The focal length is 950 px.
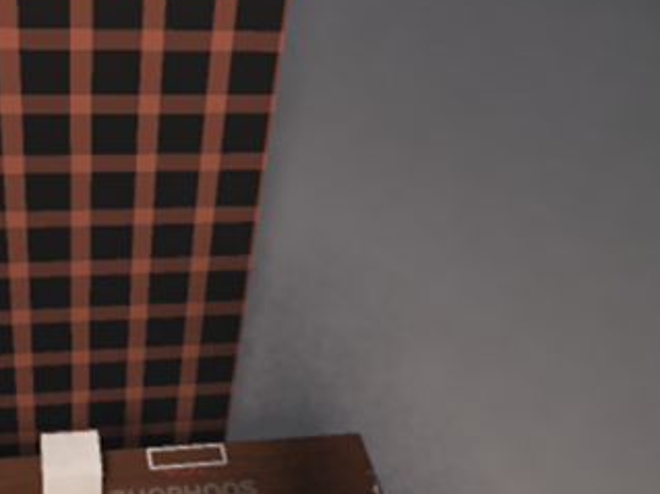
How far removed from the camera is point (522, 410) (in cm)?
161.8

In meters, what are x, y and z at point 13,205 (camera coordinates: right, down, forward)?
(-0.270, -0.036, 0.792)

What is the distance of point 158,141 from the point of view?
0.795 meters

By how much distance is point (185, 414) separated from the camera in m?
0.999

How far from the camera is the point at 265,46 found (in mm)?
772

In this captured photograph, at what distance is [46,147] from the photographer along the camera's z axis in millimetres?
769

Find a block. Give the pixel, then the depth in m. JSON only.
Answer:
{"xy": [71, 472], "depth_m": 0.488}

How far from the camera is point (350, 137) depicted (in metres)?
2.290

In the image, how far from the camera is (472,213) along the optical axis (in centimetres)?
209.6

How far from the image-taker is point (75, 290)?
86.3 cm
